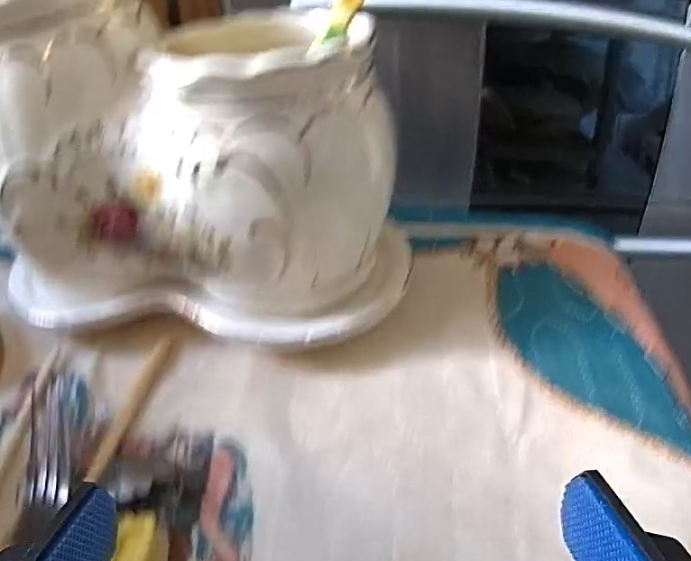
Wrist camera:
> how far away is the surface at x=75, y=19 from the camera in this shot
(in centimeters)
It's roughly 15.4 cm from the lens.
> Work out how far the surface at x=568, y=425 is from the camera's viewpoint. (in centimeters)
The depth is 18.5 cm.
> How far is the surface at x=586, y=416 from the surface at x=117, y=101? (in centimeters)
Around 19.9 cm, point to point.
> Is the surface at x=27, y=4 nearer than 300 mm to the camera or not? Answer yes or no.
Yes
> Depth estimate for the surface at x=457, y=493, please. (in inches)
The camera is 6.5 in from the surface at x=457, y=493.
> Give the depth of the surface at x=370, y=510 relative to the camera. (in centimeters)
Close to 16.3 cm.
